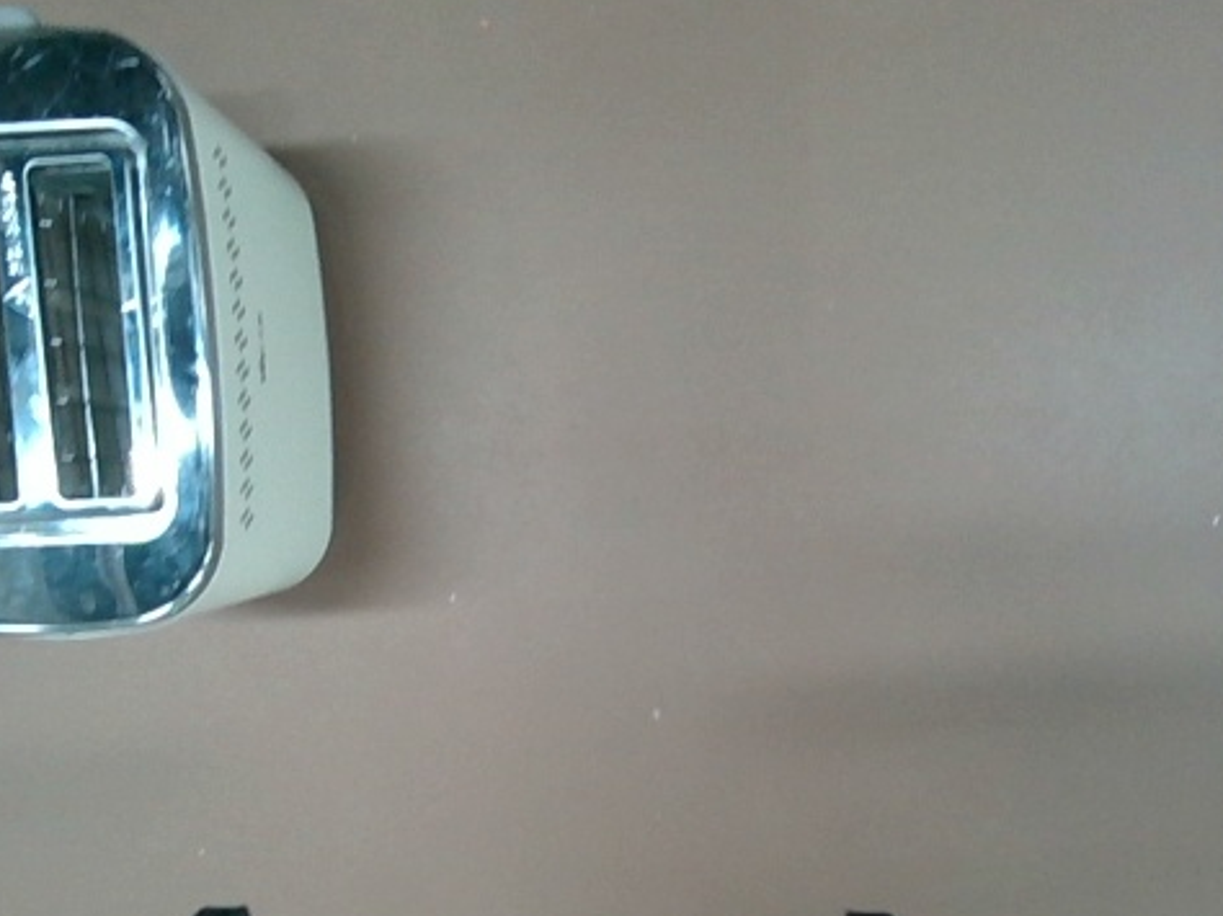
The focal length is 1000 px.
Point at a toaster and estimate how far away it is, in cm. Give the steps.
Position in the image: (81, 267)
Opposite edges: (53, 30), (126, 627)
Size in pixels = √((126 − 53)² + (627 − 30)²) = 601 px
Physical size ≈ 23.9 cm
Depth = focal length × physical size / size in pixels = 1000 × 23.9 / 601 = 39.8 cm
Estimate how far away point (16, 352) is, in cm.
42.3
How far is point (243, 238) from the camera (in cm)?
44.8
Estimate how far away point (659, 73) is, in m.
0.559
